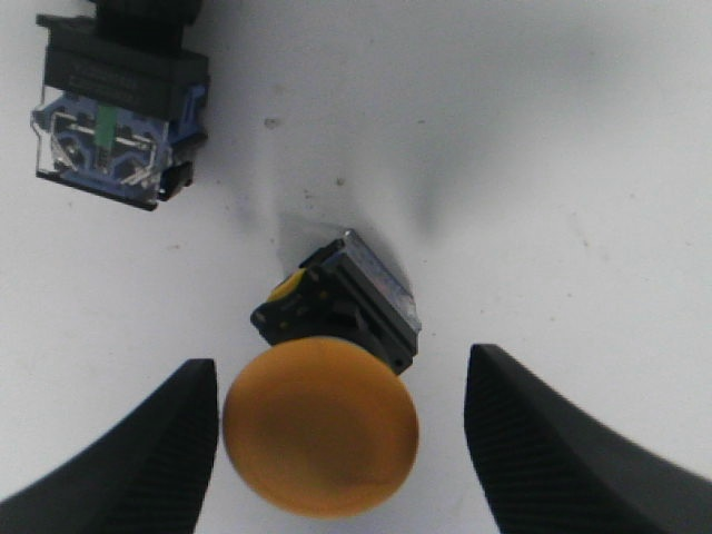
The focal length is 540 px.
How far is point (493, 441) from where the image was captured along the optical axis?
10.4cm

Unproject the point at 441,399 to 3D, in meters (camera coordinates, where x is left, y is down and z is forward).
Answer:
(-0.029, 0.054, 0.188)

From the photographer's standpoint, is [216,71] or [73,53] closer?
[73,53]

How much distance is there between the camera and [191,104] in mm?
151

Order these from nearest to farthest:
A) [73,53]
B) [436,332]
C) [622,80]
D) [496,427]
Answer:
1. [496,427]
2. [73,53]
3. [622,80]
4. [436,332]

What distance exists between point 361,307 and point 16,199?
12.2 centimetres

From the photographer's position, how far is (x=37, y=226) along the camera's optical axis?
18.0cm

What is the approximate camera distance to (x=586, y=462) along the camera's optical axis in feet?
0.241

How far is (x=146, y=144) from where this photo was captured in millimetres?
141

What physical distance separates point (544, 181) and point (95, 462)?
14.2 centimetres

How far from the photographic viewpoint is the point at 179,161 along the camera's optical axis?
154 mm

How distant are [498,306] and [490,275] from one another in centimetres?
1.1

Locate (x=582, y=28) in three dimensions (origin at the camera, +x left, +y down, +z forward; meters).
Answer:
(-0.064, -0.061, 0.156)

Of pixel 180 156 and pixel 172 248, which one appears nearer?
pixel 180 156

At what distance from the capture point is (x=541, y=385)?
0.098 m

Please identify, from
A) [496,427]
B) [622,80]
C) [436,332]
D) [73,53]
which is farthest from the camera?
[436,332]

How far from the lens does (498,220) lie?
0.568 feet

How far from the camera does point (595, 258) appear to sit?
175 mm

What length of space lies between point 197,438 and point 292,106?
0.102m

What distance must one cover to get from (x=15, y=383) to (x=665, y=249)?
22.6 cm

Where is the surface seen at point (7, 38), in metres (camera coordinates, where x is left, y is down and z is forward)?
(0.108, -0.063, 0.169)

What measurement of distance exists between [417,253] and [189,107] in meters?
0.081

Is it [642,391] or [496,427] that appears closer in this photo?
[496,427]
